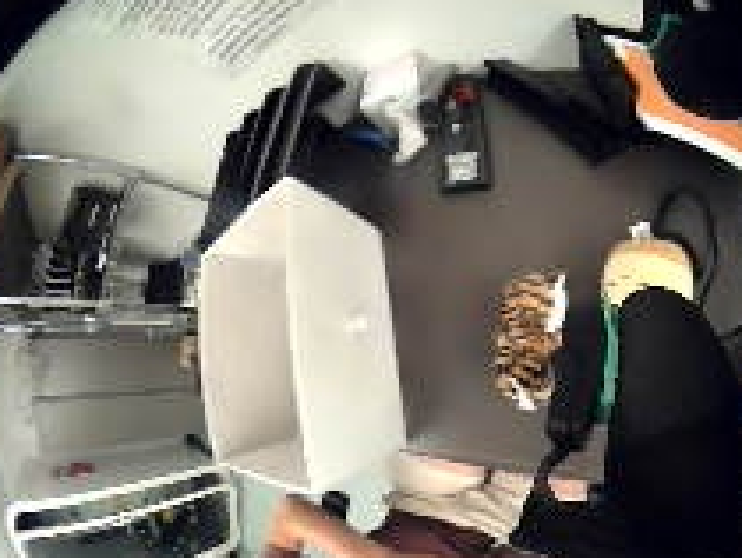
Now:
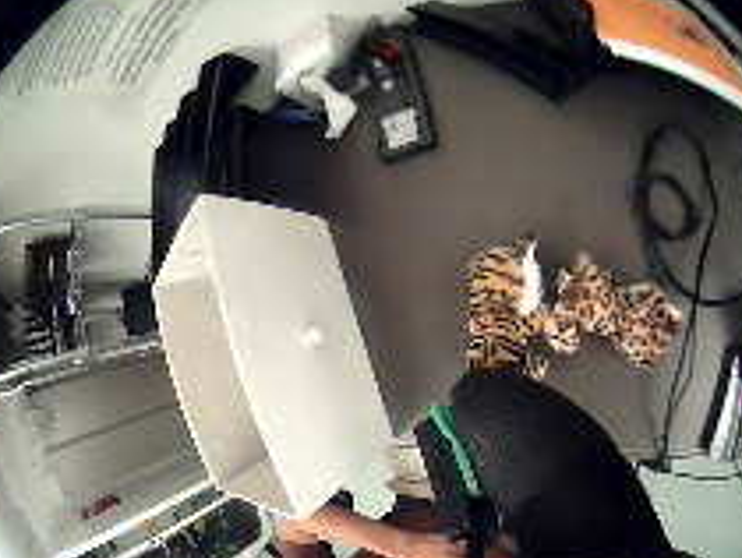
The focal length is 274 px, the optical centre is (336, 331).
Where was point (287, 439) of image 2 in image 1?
[319, 411]
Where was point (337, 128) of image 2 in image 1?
[405, 156]
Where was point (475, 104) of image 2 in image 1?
[526, 156]
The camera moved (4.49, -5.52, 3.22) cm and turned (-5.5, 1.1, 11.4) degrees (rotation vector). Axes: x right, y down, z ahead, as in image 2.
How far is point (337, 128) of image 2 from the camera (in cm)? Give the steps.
Same point in image 1: (405, 156)
Lens distortion: too large to triangulate
Estimated depth ≈ 36.6 cm
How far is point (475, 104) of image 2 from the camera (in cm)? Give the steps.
Same point in image 1: (526, 156)
Lens distortion: too large to triangulate
Estimated depth ≈ 25.9 cm
